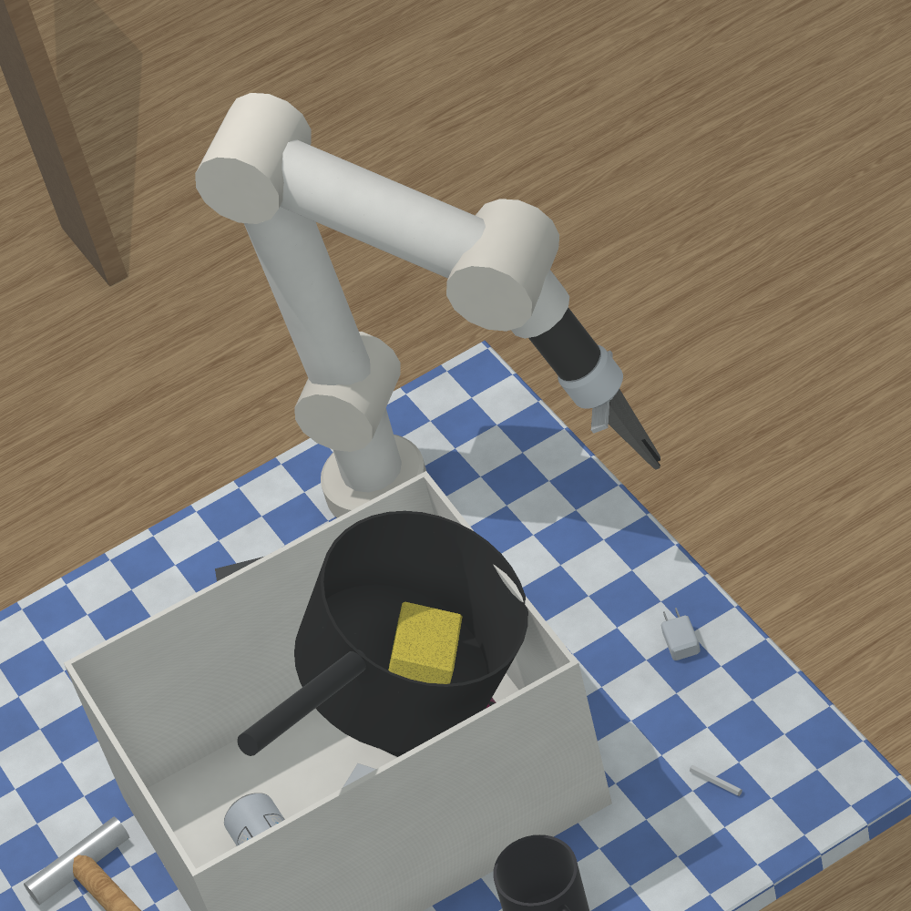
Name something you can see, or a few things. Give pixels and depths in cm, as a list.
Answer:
- sponge (425, 644): 268.9 cm

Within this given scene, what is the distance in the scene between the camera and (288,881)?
8.514ft

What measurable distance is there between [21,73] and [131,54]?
69.1 cm

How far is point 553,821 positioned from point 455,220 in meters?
0.583

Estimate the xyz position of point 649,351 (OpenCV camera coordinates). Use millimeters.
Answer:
(293, -158, 4321)

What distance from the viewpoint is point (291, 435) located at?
4.335 metres

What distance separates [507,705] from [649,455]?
1.349ft

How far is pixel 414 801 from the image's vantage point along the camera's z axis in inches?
102.93

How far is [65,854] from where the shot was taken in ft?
9.229

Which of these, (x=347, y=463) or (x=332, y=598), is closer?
(x=332, y=598)

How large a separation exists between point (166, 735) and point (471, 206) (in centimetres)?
192.3

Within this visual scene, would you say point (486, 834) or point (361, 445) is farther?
point (361, 445)

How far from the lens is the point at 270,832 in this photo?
2.542 meters

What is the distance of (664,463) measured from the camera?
4.159 m

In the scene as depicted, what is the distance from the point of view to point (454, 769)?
261.5cm

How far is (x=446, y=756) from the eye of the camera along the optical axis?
2599 mm

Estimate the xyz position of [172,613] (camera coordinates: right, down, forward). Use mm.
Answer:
(-272, 152, 2747)

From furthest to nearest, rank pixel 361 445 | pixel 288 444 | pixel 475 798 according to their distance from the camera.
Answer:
pixel 288 444, pixel 361 445, pixel 475 798
